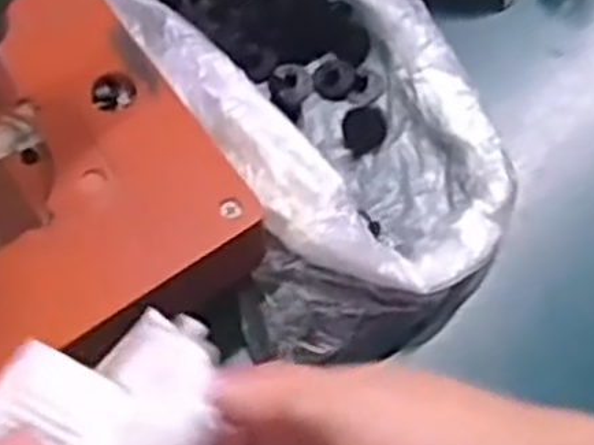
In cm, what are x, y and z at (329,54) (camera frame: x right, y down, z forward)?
(1.5, -7.9, 45.5)

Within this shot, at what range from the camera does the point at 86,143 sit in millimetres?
359

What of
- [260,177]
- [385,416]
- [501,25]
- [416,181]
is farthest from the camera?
[501,25]

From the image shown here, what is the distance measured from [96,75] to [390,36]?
14.5 cm

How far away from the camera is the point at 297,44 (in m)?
0.455

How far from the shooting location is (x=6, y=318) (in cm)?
33.4

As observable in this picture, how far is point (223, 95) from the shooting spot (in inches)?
15.12

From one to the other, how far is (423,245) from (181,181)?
107 millimetres

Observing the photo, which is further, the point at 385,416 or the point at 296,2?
the point at 296,2

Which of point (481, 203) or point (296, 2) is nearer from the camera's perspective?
point (481, 203)

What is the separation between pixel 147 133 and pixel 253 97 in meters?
0.050

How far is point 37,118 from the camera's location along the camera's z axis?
1.204 feet

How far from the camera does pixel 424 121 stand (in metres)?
0.436

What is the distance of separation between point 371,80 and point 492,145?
0.221ft

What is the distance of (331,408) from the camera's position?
25.5 cm

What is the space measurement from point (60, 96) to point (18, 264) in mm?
68

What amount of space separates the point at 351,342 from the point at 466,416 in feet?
0.401

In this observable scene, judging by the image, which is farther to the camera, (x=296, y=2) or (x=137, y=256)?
(x=296, y=2)

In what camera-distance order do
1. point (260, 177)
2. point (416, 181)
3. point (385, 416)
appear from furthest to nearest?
point (416, 181), point (260, 177), point (385, 416)

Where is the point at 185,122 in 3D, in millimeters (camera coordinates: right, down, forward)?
(-42, -38, 365)

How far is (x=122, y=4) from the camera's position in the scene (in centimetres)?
39.9

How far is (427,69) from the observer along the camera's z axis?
1.444 ft

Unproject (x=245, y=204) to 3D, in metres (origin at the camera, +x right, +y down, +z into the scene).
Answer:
(-0.019, -0.007, 0.350)
